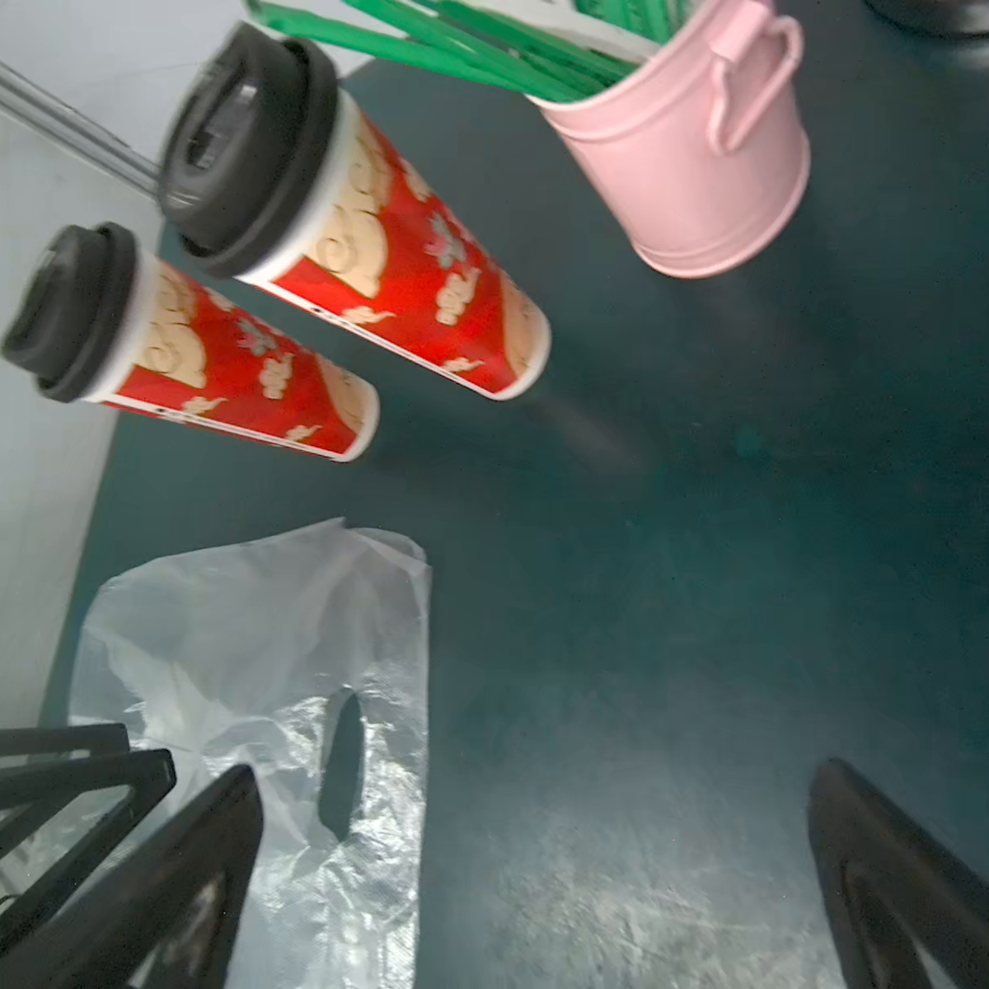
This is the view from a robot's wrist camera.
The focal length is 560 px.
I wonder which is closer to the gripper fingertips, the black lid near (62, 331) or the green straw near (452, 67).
The green straw.

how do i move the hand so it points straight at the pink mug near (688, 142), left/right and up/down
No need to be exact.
Right: 2 inches / up: 4 inches.

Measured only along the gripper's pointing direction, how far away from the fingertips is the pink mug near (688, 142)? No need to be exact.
7 inches.

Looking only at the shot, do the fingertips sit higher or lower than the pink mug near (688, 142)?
Lower.

